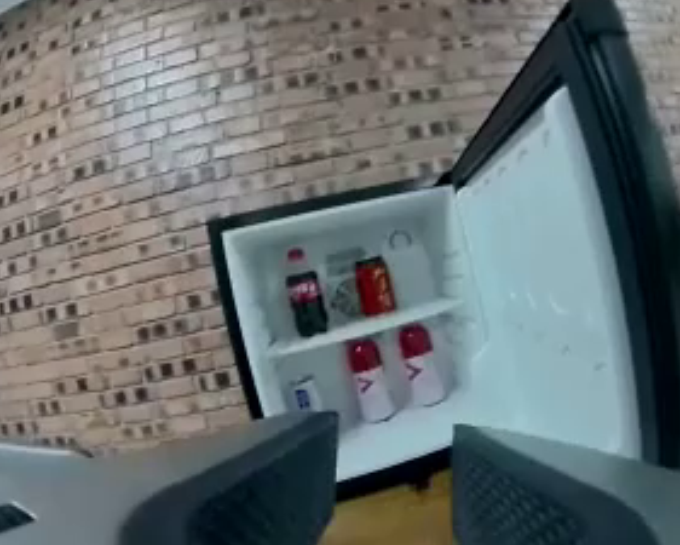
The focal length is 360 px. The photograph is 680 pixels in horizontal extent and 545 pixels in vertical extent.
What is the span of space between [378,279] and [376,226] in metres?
0.146

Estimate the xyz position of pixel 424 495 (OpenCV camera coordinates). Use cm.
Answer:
(12.2, 35.5, 52.5)

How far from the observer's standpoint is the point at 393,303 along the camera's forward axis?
2.270 ft

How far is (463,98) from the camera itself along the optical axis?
1.085 m

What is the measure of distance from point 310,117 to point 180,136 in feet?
1.393

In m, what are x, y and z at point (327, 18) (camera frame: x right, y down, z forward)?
(-0.068, -0.860, 1.086)

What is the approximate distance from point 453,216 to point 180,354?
3.066 feet

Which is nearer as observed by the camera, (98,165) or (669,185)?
(669,185)

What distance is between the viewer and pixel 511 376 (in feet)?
1.582

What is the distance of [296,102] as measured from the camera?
1.095m

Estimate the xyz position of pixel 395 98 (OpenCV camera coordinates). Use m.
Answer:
(0.168, -0.563, 1.089)

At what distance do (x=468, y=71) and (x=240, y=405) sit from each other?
132.1 centimetres

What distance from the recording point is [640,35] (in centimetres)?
106.1

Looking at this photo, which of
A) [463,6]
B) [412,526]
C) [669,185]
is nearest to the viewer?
[669,185]

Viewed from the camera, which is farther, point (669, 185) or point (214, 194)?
point (214, 194)

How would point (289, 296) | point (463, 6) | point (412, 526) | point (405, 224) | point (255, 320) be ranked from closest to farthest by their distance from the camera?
point (412, 526), point (255, 320), point (289, 296), point (405, 224), point (463, 6)

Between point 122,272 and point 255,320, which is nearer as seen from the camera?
point 255,320

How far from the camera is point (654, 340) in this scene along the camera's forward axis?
0.498ft

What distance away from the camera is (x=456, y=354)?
734mm

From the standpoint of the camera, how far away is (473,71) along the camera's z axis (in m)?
1.082

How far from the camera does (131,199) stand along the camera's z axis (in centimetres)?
111.0

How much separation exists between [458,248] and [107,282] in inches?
42.70

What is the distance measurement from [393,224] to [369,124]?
1.573ft
